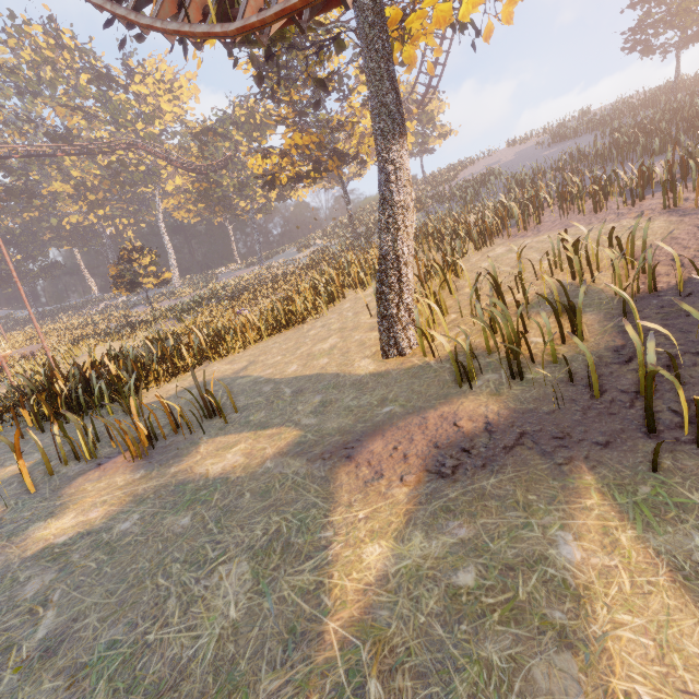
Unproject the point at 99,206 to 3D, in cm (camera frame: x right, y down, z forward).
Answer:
(-3992, -2280, 5591)

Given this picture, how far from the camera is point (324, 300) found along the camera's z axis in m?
13.6

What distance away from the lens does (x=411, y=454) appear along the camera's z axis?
4414 mm

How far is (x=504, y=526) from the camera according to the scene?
10.3ft

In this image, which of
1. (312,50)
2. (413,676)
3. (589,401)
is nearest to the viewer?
(413,676)

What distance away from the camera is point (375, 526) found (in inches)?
137

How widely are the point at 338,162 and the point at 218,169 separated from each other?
27970 mm

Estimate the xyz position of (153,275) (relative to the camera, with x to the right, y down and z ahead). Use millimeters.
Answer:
(-21316, -8016, 38000)

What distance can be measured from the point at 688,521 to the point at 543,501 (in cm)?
100

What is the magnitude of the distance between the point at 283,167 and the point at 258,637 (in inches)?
1149

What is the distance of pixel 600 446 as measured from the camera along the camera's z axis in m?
3.63

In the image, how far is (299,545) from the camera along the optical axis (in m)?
3.49

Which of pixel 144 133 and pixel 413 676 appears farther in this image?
pixel 144 133

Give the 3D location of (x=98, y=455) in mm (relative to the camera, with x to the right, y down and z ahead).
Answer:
(-4911, 2086, 6848)

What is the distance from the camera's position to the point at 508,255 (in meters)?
11.4

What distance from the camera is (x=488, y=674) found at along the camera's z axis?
2166 millimetres

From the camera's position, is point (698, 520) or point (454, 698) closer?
point (454, 698)

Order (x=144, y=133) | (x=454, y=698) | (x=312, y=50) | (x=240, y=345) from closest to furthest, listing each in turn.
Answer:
1. (x=454, y=698)
2. (x=240, y=345)
3. (x=312, y=50)
4. (x=144, y=133)

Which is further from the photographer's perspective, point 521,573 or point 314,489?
point 314,489

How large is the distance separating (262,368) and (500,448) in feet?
23.5

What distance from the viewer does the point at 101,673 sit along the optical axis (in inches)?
106

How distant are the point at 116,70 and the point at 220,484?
6382 cm

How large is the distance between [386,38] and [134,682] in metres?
8.80
